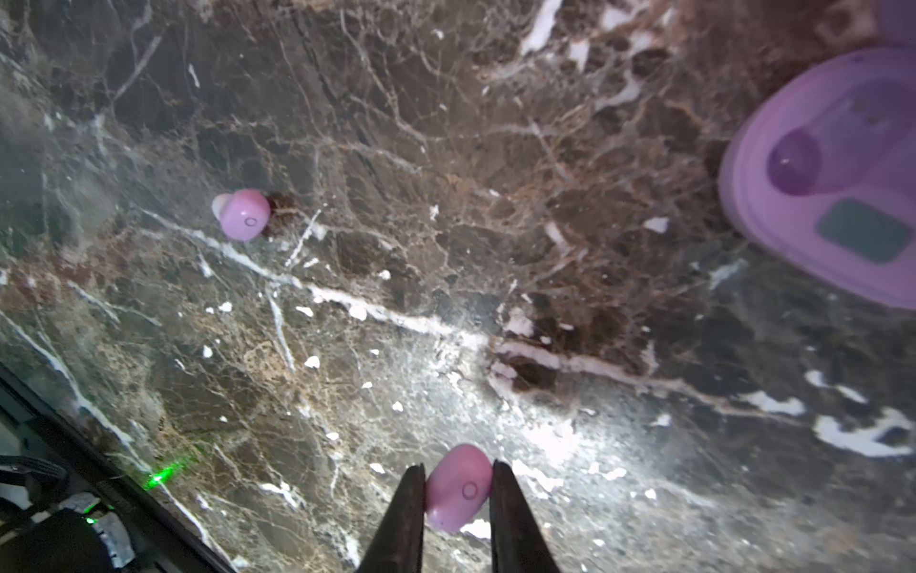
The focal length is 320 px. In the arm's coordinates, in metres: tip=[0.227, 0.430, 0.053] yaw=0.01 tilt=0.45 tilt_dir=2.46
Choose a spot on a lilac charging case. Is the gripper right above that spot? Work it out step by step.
Lilac charging case: at (818, 164)
Going straight down, the gripper lands at: (451, 481)
Offset right in the image ~ 0.079 m
Offset up in the image ~ 0.081 m
Image right, in the arm's axes = (cos(yaw), sin(yaw)) = (cos(0.01), sin(0.01)) = (1.000, 0.010)
Image up, in the arm's axes = (-sin(yaw), cos(yaw)) = (-0.010, 1.000)
Move = offset right * image right + offset up * image up = 0.079 * (1.000, 0.010) + 0.081 * (-0.010, 1.000) = (0.078, 0.082) m
Target = tip + move = (0.227, 0.430) + (0.078, 0.082) = (0.305, 0.512) m
Distance to move = sqrt(0.078**2 + 0.082**2) = 0.113 m
Lined up (within 0.02 m)? 0.113 >= 0.02, so no
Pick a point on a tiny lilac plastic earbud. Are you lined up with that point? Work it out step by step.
Tiny lilac plastic earbud: at (240, 209)
Going straight down, the gripper lands at: (451, 481)
Offset right in the image ~ -0.096 m
Offset up in the image ~ 0.075 m
Image right, in the arm's axes = (cos(yaw), sin(yaw)) = (cos(0.01), sin(0.01)) = (1.000, 0.010)
Image up, in the arm's axes = (-sin(yaw), cos(yaw)) = (-0.010, 1.000)
Move = offset right * image right + offset up * image up = -0.096 * (1.000, 0.010) + 0.075 * (-0.010, 1.000) = (-0.097, 0.074) m
Target = tip + move = (0.227, 0.430) + (-0.097, 0.074) = (0.130, 0.504) m
Distance to move = sqrt((-0.097)**2 + 0.074**2) = 0.122 m
Lined up (within 0.02 m)? 0.122 >= 0.02, so no
